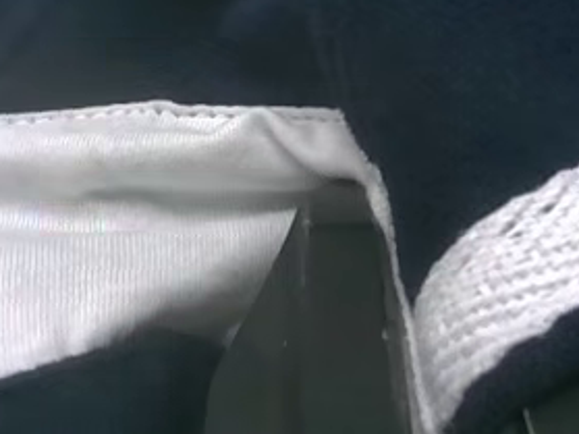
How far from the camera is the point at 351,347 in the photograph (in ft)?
0.21

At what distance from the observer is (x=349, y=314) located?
0.216 ft

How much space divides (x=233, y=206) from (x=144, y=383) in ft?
0.07

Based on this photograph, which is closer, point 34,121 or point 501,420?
point 501,420

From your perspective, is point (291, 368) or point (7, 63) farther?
point (7, 63)

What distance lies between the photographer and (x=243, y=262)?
0.294ft

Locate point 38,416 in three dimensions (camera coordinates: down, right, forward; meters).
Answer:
(0.018, -0.023, 0.078)

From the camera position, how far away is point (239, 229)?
3.59 inches

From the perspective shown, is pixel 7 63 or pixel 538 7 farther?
pixel 7 63

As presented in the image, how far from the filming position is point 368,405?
2.38 inches

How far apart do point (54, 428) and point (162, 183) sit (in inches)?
1.11

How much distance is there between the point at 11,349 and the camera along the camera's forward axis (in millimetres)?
83

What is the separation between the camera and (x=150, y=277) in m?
0.09

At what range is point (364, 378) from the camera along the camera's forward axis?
62 millimetres

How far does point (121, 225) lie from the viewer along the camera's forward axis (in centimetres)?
9.3

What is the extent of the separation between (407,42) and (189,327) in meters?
0.04

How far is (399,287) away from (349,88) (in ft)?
0.07

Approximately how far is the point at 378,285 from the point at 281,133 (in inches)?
1.02

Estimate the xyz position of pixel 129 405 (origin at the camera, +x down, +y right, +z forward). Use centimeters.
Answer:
(1.8, -1.5, 8.0)

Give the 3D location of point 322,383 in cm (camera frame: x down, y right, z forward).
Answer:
(1.2, 0.2, 6.2)

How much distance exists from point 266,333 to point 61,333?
28 mm
